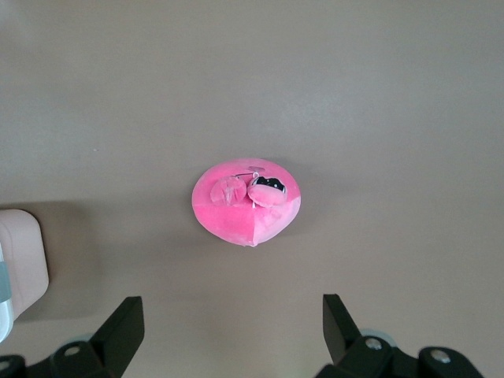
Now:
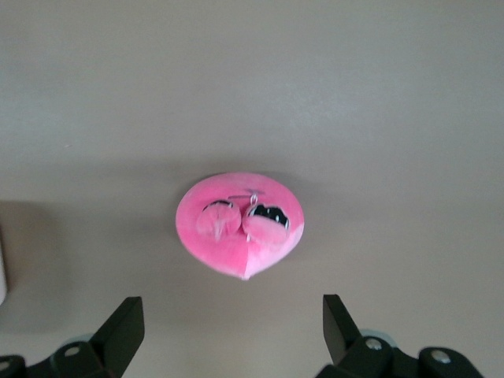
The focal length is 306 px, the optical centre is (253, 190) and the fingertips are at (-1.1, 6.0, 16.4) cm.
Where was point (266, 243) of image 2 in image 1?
[268, 205]
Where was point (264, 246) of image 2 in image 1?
[267, 211]
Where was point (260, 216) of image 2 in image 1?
[261, 184]
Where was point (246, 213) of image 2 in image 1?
[250, 184]
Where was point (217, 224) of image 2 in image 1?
[227, 190]
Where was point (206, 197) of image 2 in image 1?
[216, 177]
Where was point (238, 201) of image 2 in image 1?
[243, 177]
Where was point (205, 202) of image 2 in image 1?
[216, 180]
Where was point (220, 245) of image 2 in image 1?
[230, 212]
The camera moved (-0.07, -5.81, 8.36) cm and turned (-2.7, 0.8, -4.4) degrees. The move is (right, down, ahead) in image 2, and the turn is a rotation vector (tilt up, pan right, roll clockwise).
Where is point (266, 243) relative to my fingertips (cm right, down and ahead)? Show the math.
In image 1: (268, 205)
Lens distortion: small
Without the rotation = (268, 205) rotated by (2.7, -0.8, 4.4) degrees = (263, 192)
Shift in y = 192 - 243 = -51 px
Pixels from centre = 192 - 190 = 2 px
Depth = (focal length * move down - pixels from centre * move ahead) / shift = (306 * (-5.81) - 2 * 8.36) / (-51) = (-1777.86 - 16.72) / (-51) = -1794.58 / (-51) = 35.2 cm
Right of the camera = (x - centre x) * depth / focal length = (266 - 253) * 35.2 / 306 = 1.5 cm
Down from the camera = (y - centre y) * depth / focal length = (243 - 190) * 35.2 / 306 = 6.1 cm
Offset = (right, down, depth) - fingertips = (1.5, 6.1, 35.2) - (-1.1, 6.0, 16.4) = (2.6, 0.1, 18.8) cm
Between the fingers? no
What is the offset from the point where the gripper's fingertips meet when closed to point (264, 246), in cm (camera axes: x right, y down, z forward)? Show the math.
In image 1: (267, 211)
Lens distortion: small
Without the rotation = (267, 211) rotated by (2.7, -0.8, 4.4) degrees = (262, 197)
Shift in y = 197 - 246 = -49 px
Pixels from centre = 197 - 190 = 7 px
Depth = (focal length * move down - pixels from centre * move ahead) / shift = (306 * (-5.81) - 7 * 8.36) / (-49) = (-1777.86 - 58.52) / (-49) = -1836.38 / (-49) = 37.5 cm
Right of the camera = (x - centre x) * depth / focal length = (264 - 253) * 37.5 / 306 = 1.3 cm
Down from the camera = (y - centre y) * depth / focal length = (246 - 190) * 37.5 / 306 = 6.9 cm
Offset = (right, down, depth) - fingertips = (1.3, 6.9, 37.5) - (-1.1, 6.0, 16.4) = (2.4, 0.9, 21.1) cm
Between the fingers? no
